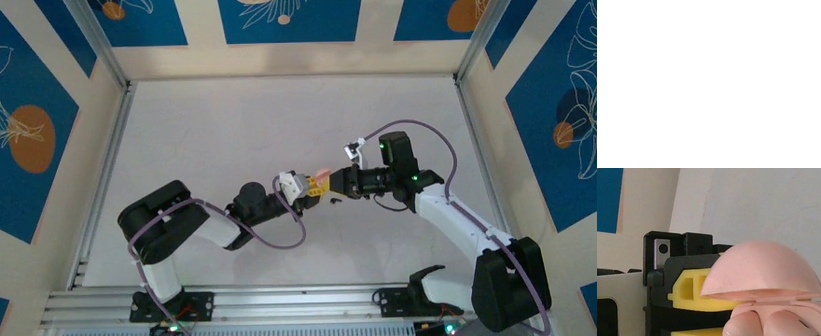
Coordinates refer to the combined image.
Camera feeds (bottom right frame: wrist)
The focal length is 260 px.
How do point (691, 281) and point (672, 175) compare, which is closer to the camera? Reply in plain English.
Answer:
From the camera's viewpoint, the closer of point (691, 281) and point (672, 175) is point (691, 281).
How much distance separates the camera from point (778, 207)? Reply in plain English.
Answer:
Point (778, 207) has a depth from the camera of 32.5cm.
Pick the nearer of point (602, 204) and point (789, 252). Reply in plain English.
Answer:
Of point (602, 204) and point (789, 252), nearest the camera position is point (789, 252).
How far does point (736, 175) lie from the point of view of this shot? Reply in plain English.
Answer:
Point (736, 175) appears at a camera distance of 42.3cm.
